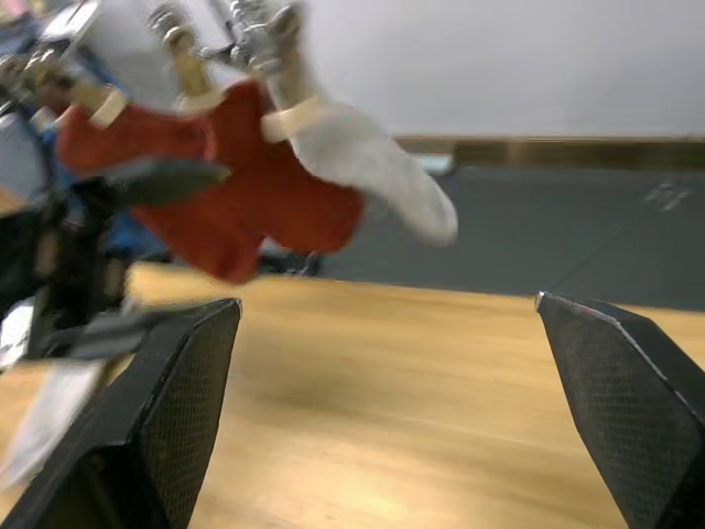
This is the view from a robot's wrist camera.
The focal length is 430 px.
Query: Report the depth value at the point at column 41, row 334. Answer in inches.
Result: 6.8
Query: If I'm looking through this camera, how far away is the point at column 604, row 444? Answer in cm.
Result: 7.6
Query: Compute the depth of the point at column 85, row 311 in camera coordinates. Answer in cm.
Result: 19.4
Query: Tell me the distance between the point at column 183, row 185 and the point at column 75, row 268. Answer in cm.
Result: 6.3
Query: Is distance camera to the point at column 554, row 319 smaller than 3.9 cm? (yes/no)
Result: No.
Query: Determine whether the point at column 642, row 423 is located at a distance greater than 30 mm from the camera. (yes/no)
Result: Yes.
